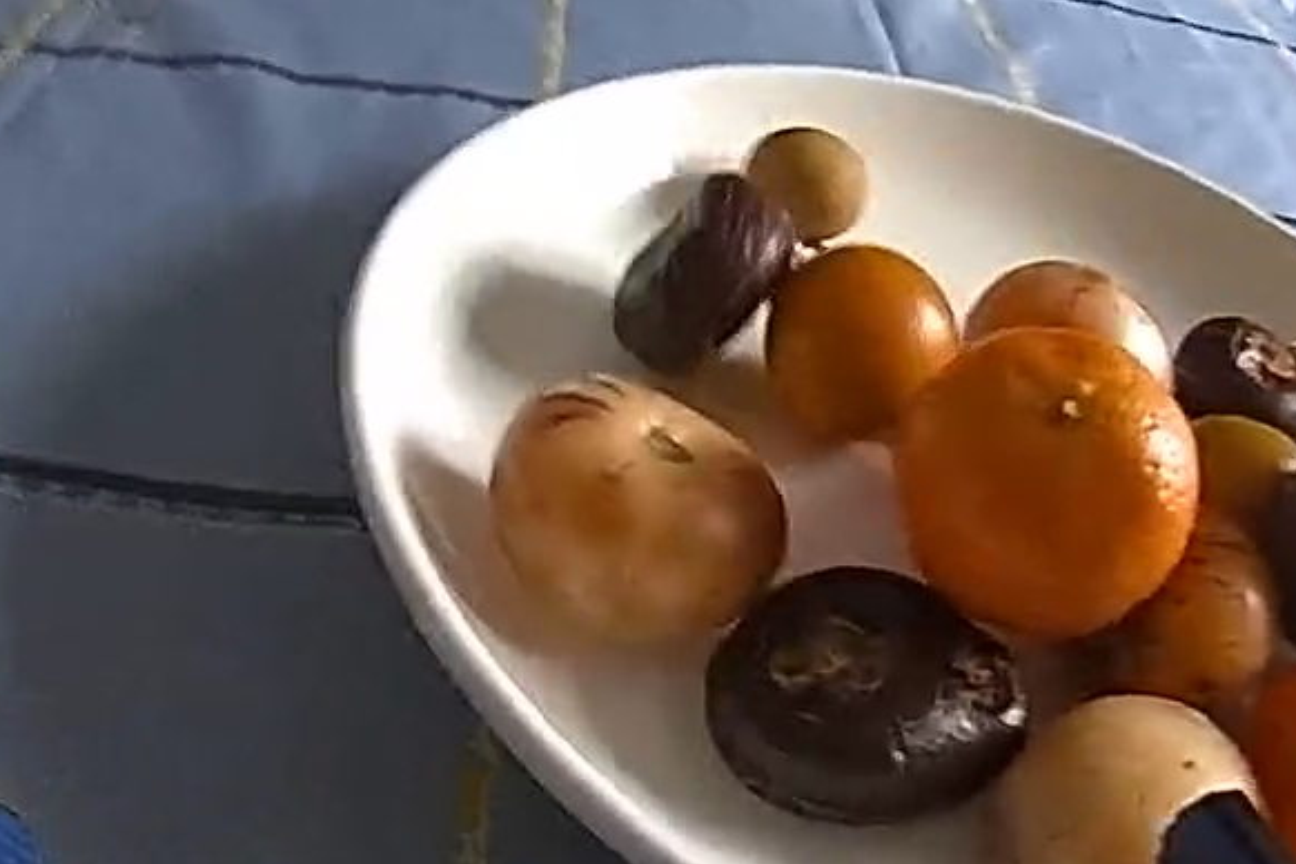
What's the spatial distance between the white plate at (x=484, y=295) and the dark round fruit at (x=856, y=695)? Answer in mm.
112 millimeters
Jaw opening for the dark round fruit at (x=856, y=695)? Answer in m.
0.043 meters
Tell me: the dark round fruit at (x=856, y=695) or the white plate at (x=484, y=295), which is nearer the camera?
the dark round fruit
